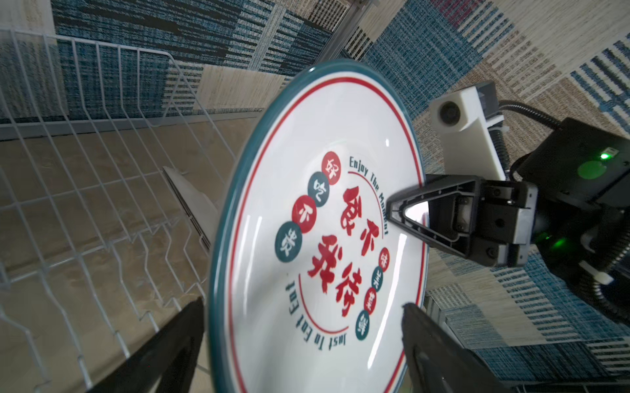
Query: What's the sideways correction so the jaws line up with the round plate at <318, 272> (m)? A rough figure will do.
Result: right 0.01m
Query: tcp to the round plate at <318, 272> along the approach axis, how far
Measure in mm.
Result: around 31mm
